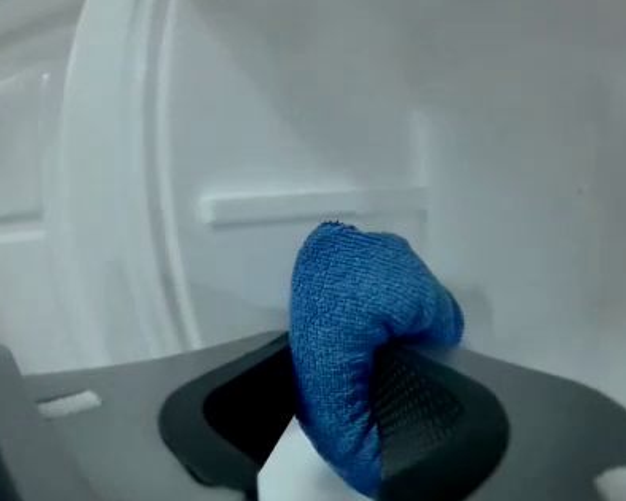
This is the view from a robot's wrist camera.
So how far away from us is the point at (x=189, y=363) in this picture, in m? 0.071 metres
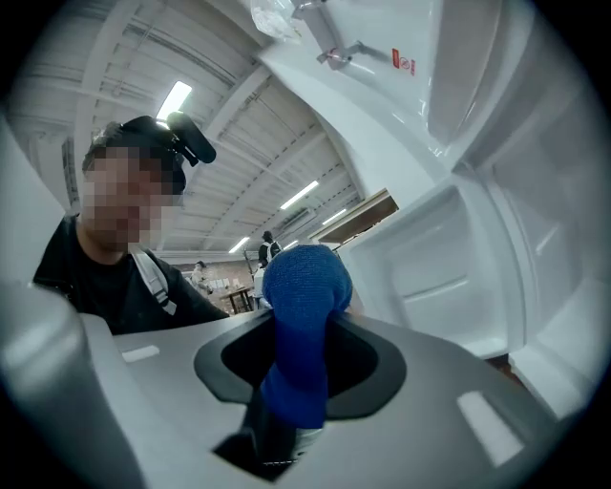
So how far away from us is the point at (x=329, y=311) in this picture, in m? 0.088 metres
